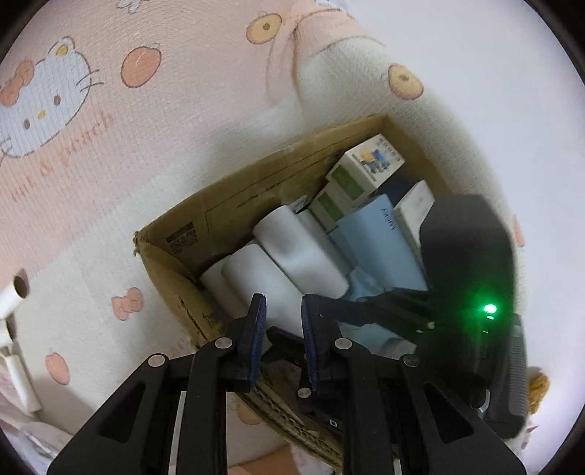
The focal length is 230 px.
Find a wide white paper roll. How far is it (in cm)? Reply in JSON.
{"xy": [281, 233], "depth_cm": 20.8}
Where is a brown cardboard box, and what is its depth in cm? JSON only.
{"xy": [208, 226], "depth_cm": 15.7}
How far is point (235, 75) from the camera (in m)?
0.30
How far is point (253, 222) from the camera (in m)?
0.21
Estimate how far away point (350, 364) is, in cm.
6.7
